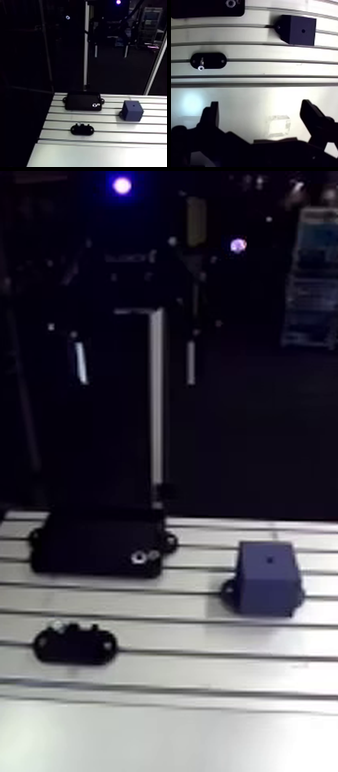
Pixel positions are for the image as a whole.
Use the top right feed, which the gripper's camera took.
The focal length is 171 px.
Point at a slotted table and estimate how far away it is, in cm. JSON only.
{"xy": [274, 69], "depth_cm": 50.2}
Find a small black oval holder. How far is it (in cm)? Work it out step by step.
Pixel: (207, 61)
Edge pixels: (189, 61), (227, 60)
Span in pixels = √((227 − 189)² + (61 − 60)²) = 38 px
Actual span ≈ 10.6 cm
Distance from the camera = focal length × actual span ÷ span in pixels = 171 × 10.6 ÷ 38 = 47.7 cm
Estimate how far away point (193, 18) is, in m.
0.435
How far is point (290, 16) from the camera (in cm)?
37.7
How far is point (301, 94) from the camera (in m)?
0.536
